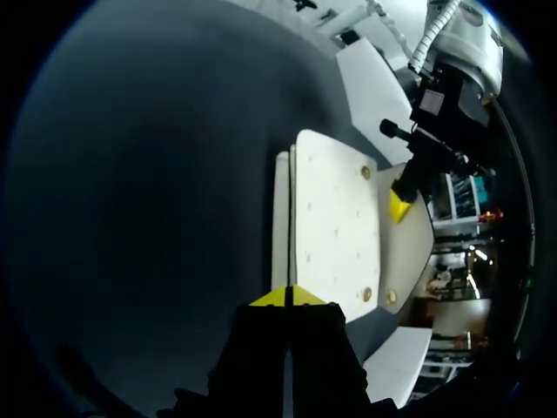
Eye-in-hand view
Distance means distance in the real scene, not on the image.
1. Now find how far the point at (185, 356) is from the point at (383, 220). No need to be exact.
28 cm
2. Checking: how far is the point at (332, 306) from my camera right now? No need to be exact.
8 cm
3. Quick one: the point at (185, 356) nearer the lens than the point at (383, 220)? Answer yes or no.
yes
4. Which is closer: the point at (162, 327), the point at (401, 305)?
the point at (162, 327)
